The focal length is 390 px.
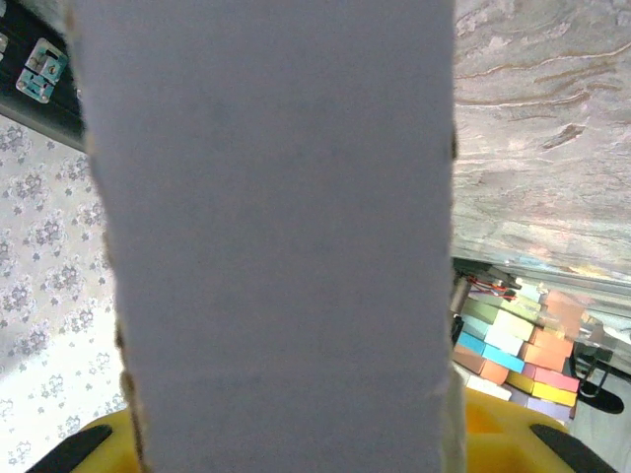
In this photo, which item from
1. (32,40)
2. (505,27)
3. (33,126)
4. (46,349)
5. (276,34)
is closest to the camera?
(276,34)

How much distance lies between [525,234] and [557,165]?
130 mm

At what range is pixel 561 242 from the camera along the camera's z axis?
10.62 inches

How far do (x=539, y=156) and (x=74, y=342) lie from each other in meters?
0.807

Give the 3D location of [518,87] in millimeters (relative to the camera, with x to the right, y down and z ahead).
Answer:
(69, -51, 130)

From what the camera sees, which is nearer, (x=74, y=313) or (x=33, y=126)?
(x=33, y=126)

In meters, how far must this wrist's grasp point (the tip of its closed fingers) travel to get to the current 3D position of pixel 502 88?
0.116

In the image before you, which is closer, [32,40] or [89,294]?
[32,40]

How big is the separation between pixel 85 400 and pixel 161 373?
0.837 metres

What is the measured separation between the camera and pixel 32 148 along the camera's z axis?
677mm

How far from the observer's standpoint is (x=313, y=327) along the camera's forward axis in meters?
0.054

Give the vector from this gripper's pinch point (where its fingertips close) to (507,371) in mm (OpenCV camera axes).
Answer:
(408, 255, 728)

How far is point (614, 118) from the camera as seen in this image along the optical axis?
125 mm

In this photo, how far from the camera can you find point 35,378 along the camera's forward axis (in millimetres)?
695

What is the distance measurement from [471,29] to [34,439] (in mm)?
919

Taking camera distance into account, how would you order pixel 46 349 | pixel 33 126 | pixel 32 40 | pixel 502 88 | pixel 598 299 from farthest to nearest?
pixel 46 349 → pixel 598 299 → pixel 33 126 → pixel 32 40 → pixel 502 88

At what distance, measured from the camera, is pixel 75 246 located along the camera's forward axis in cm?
70.5

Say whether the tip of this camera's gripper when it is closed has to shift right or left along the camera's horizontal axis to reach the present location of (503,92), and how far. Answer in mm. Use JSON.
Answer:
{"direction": "right", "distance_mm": 66}

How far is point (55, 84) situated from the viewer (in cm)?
29.3

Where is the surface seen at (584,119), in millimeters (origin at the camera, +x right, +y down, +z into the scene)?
(93, -41, 132)

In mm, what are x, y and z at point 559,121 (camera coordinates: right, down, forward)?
(88, -42, 139)

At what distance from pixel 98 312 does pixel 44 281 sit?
0.107m

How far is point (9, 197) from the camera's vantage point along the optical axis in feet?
2.201

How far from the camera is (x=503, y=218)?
27.1 centimetres

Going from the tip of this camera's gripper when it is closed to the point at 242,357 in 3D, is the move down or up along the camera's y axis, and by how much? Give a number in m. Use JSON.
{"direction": "up", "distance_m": 0.019}

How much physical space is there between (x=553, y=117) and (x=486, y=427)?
121 millimetres

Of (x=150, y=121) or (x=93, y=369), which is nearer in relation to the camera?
(x=150, y=121)
